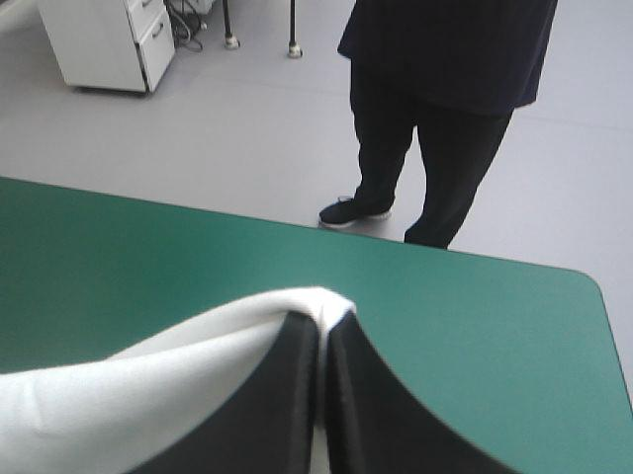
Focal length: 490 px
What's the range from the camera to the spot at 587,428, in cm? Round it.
approx. 57cm
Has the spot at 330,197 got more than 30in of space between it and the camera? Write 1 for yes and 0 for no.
1
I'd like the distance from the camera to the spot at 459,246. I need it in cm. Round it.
approx. 167cm
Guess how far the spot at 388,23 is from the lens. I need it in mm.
approx. 927mm
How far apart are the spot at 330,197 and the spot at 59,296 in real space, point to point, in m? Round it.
approx. 1.33m
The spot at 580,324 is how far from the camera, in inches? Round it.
approx. 26in
